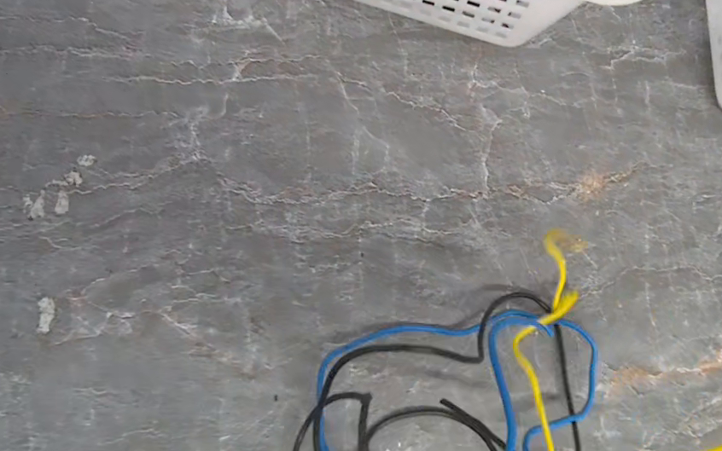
Range to the surface at (549, 63)? [cm] Roughly is fine. Answer: 33 cm from the camera.
For this image, determine the depth of the surface at (387, 425). [cm] Roughly is fine. Answer: It's roughly 27 cm from the lens.
How far does the camera sit from the surface at (229, 386)? [cm] Roughly is fine. Answer: I'd say 27 cm.
Given 50 cm, is the surface at (678, 117) nearer the camera than that? Answer yes or no. Answer: yes
What is the depth value of the surface at (604, 114)? [cm] Roughly is fine. Answer: The camera is 32 cm from the surface at (604, 114).
How far does the camera sit from the surface at (403, 321)? [cm] Roughly is fine. Answer: The surface at (403, 321) sits about 28 cm away.
distance camera the surface at (660, 257)
[cm] Roughly is fine. Answer: Around 30 cm.
